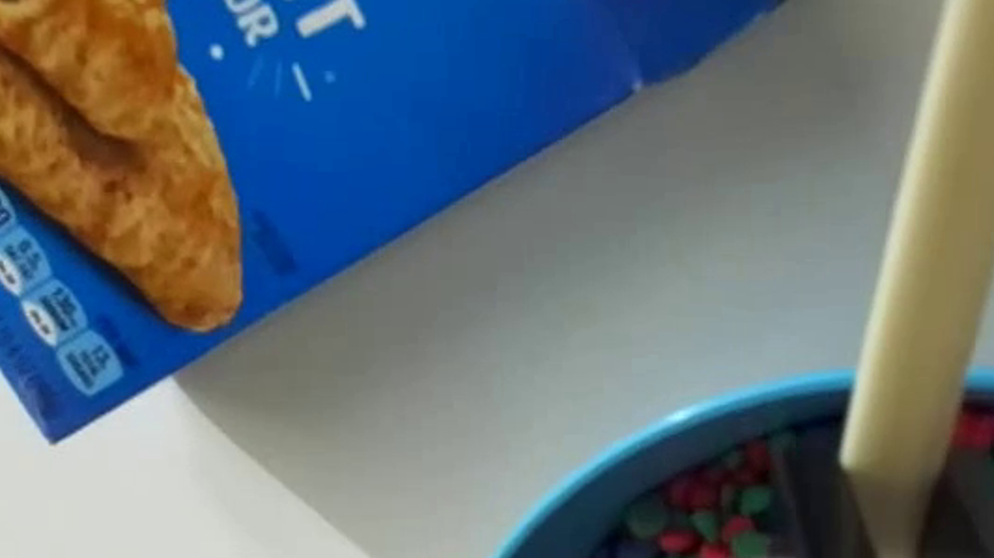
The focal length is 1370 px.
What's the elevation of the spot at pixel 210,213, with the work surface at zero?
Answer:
about 4.2 centimetres
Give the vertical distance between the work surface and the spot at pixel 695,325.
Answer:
about 0.0 centimetres
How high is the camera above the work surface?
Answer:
about 24.9 centimetres
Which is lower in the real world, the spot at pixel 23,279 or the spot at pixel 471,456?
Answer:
the spot at pixel 471,456
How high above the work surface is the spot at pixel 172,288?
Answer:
about 4.2 centimetres
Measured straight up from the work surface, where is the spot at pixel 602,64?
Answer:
about 4.1 centimetres
